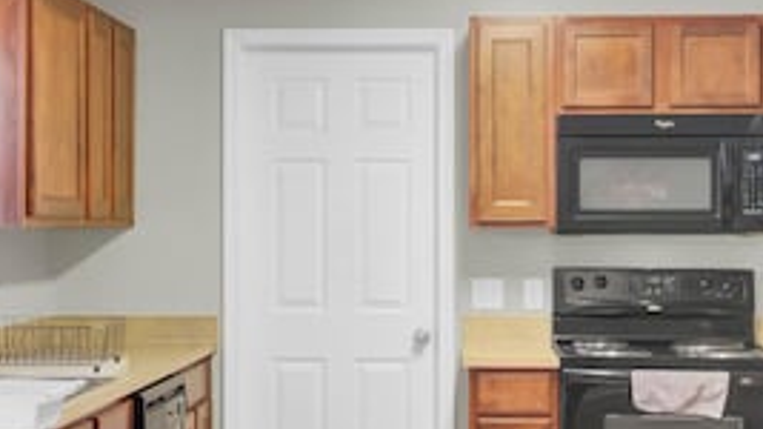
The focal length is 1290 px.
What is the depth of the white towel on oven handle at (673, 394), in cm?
428.1
